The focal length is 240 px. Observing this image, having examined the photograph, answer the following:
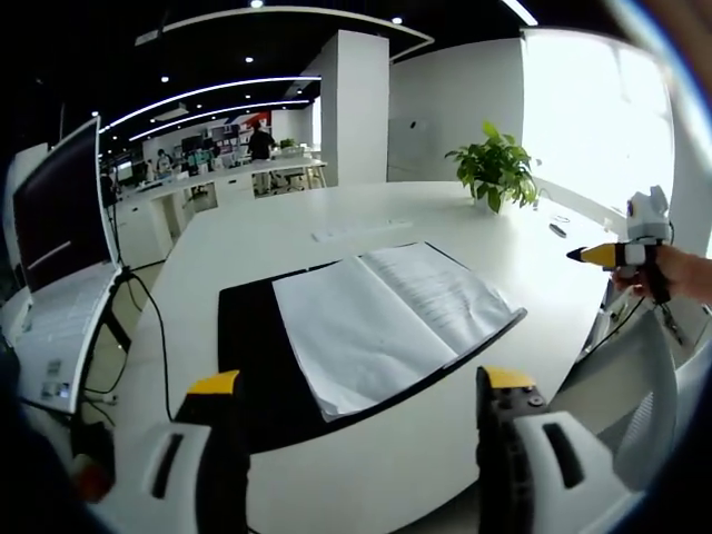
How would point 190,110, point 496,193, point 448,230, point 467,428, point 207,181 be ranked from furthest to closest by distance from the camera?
point 190,110 → point 207,181 → point 496,193 → point 448,230 → point 467,428

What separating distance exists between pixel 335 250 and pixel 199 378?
0.397 metres

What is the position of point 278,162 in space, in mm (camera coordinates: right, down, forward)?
(-1003, -1295, 2602)

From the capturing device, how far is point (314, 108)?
549.9 centimetres

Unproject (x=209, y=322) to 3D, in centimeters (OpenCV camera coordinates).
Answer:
(-25.2, 9.3, 33.0)

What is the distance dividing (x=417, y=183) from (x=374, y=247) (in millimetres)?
925

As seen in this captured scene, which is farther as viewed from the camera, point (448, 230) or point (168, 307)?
point (448, 230)

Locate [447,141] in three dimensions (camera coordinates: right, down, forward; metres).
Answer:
(1.177, -1.660, 2.641)

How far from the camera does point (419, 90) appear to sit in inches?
107.83

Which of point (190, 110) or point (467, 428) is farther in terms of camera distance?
point (190, 110)

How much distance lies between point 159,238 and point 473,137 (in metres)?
3.801

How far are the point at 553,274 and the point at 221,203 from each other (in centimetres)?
253.0

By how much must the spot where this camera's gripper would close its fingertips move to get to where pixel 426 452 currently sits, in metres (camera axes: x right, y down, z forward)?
(0.065, 0.130, 0.060)

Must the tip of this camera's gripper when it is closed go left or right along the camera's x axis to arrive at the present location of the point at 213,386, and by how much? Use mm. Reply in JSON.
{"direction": "left", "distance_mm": 66}

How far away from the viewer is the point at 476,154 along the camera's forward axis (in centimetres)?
77.3

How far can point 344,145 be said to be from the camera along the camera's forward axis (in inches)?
104.10

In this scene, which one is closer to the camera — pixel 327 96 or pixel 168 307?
pixel 168 307

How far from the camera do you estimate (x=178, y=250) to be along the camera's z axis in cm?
56.3

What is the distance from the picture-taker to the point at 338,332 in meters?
0.323

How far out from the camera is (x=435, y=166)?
9.620ft

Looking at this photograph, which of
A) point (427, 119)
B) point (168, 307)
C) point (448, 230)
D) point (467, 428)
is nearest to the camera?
point (467, 428)

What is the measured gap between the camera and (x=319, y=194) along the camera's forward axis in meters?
1.040

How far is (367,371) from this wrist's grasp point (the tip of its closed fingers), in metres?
0.165

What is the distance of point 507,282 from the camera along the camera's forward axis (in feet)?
1.421

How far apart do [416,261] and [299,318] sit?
0.867 feet

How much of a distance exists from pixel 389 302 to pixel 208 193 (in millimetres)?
5331

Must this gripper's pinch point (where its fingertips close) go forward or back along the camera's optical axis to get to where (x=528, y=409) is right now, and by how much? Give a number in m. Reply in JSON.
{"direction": "back", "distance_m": 0.058}
